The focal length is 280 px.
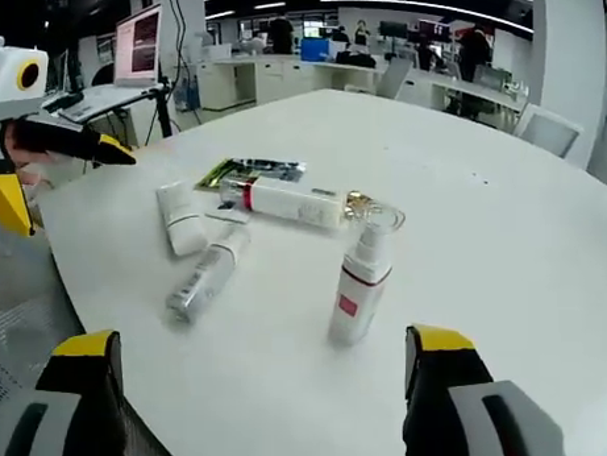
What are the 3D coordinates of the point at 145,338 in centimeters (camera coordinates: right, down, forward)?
(-13.9, 10.4, 21.0)

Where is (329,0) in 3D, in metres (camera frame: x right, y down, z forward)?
(0.783, -4.841, 4.530)

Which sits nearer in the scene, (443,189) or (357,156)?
(443,189)

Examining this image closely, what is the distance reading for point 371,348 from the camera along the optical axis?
21.9 centimetres

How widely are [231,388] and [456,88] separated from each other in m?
2.515

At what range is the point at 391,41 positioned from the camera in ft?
14.867

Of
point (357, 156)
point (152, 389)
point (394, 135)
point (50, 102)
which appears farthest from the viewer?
point (50, 102)

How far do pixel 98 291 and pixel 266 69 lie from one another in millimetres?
3057

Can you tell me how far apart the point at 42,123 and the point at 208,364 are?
10.60 inches

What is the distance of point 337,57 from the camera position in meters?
2.423

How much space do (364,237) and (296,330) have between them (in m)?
0.117

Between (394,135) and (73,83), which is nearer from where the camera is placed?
(394,135)

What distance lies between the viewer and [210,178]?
1.472 ft

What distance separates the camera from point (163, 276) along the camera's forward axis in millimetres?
273

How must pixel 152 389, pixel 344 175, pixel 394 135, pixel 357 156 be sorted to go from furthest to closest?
pixel 394 135
pixel 357 156
pixel 344 175
pixel 152 389

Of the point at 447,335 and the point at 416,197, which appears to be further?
the point at 416,197

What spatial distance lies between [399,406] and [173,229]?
0.290 m

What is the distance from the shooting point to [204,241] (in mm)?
298

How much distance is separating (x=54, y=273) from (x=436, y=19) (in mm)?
7101

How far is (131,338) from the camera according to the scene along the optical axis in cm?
20.6

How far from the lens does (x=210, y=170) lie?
0.477 m

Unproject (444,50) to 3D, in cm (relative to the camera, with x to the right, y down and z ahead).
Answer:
(261.3, -298.5, 370.2)

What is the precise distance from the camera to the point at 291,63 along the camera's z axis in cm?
249.5
